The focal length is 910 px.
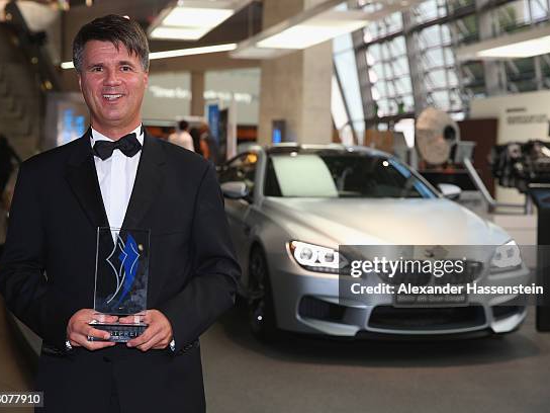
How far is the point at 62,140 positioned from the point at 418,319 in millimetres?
14231

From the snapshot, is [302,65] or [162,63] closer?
[302,65]

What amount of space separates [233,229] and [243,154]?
41.1 inches

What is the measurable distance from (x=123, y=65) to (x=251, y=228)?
438cm

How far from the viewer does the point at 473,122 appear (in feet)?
69.1

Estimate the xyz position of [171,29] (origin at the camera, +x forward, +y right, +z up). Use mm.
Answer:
(15509, -1770, 3014)

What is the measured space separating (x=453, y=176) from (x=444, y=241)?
9205 millimetres

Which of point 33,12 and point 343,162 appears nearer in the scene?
point 343,162

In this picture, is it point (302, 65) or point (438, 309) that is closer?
point (438, 309)

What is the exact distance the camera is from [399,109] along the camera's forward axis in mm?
21131

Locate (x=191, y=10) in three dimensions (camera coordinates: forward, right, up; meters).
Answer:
(13.14, -1.21, 2.83)

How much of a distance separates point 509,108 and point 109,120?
745 inches

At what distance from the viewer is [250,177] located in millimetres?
7018

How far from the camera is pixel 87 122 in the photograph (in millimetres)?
18191

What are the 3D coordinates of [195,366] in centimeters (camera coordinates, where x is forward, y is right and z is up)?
(206, -18, -36)

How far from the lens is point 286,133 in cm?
1980

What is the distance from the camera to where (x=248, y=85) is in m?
35.4

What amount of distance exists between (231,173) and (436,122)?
556 centimetres

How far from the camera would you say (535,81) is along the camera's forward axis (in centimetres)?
2265

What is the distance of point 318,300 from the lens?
5.42 metres

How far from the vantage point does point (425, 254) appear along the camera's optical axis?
493 centimetres

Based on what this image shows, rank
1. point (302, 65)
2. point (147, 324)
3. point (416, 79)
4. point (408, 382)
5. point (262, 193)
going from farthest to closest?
1. point (416, 79)
2. point (302, 65)
3. point (262, 193)
4. point (408, 382)
5. point (147, 324)

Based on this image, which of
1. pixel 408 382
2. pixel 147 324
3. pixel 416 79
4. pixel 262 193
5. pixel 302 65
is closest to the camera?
pixel 147 324
